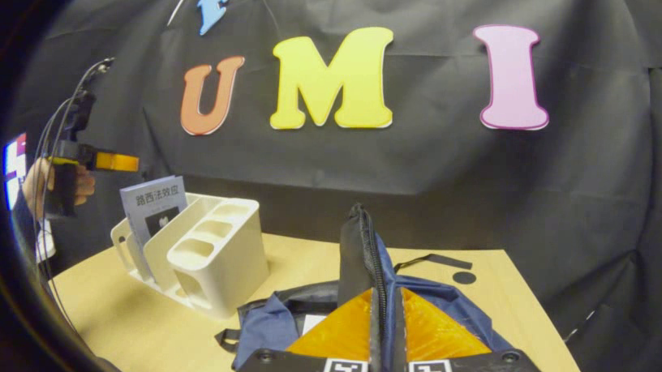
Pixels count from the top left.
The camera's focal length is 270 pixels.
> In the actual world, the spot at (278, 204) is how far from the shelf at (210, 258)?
402 mm
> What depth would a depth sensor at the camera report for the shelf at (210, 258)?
398 mm
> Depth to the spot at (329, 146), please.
690 mm
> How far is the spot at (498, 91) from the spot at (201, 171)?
956 mm
